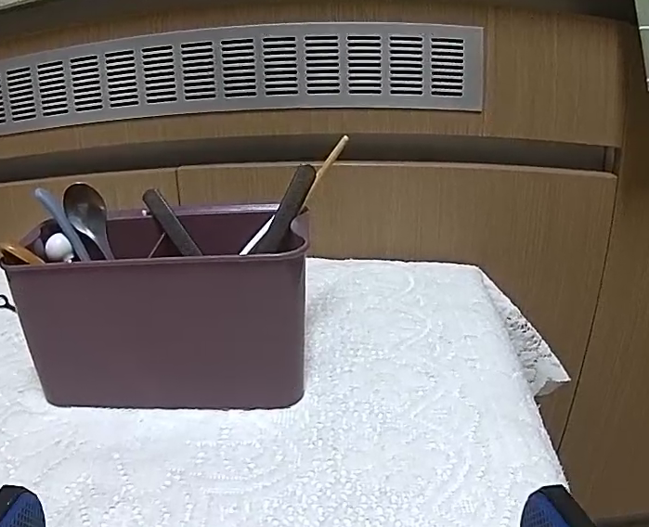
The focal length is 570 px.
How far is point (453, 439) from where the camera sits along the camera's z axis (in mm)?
324

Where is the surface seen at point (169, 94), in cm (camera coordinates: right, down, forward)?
(-14.3, -16.3, 51.1)

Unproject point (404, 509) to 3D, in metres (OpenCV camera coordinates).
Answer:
(0.043, 0.126, 0.274)

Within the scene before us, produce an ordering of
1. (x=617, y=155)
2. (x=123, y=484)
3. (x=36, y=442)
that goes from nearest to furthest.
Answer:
(x=123, y=484) < (x=36, y=442) < (x=617, y=155)

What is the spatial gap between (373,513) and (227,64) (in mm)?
403

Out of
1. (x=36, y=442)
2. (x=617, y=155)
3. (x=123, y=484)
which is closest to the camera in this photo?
(x=123, y=484)

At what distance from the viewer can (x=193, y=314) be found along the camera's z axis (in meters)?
0.322

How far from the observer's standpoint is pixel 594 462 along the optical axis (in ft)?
2.231

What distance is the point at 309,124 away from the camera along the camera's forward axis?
1.709 feet

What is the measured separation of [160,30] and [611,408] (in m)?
0.666

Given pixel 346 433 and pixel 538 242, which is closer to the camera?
pixel 346 433

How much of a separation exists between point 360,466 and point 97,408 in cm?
17.7

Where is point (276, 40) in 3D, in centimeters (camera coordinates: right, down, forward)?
(-4.1, -20.4, 49.1)

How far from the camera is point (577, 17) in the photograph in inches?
18.49

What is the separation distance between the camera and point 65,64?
1.627 feet

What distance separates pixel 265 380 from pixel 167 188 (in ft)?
0.921

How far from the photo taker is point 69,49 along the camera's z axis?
0.490 meters

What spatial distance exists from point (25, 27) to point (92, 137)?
0.140m

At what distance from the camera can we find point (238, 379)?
0.342 m

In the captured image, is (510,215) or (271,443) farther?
(510,215)

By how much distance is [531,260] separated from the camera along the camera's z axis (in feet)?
1.852

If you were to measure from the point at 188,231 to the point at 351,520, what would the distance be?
21.7 centimetres

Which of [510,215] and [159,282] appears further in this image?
[510,215]
